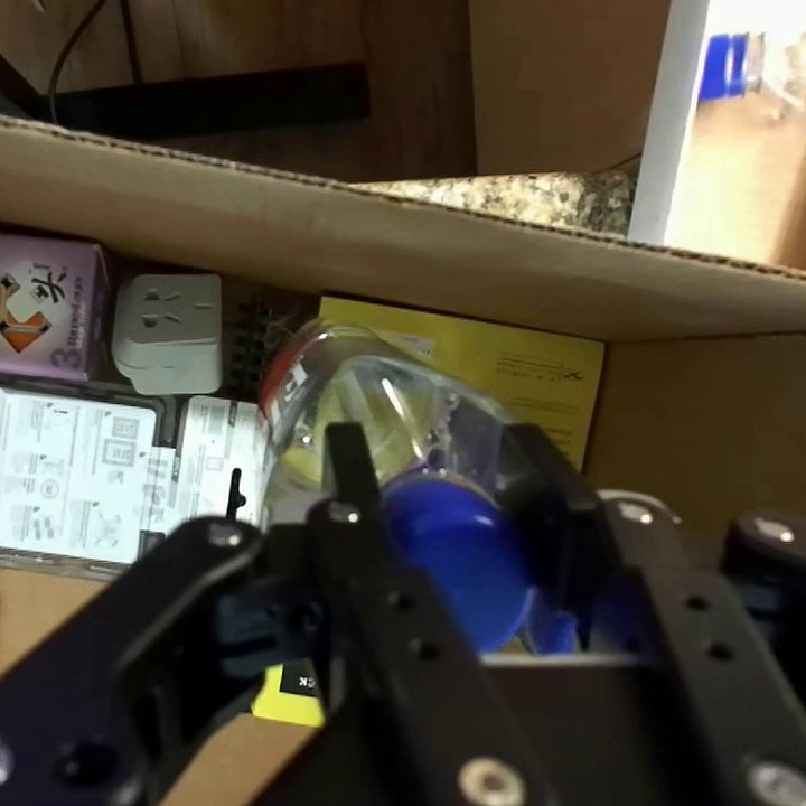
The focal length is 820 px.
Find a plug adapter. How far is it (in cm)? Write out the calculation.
Pixel: (168, 335)
Endpoints: (167, 274), (167, 394)
Apparent size = 394 - 274 = 120 px
Real size ≈ 5.8 cm
Depth = focal length · real size / apparent size = 820 · 5.8 / 120 = 39.6 cm
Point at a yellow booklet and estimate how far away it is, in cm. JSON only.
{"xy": [535, 385], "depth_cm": 39.4}
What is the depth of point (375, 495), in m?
0.14
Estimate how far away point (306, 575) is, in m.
0.12
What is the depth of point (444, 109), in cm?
121.9
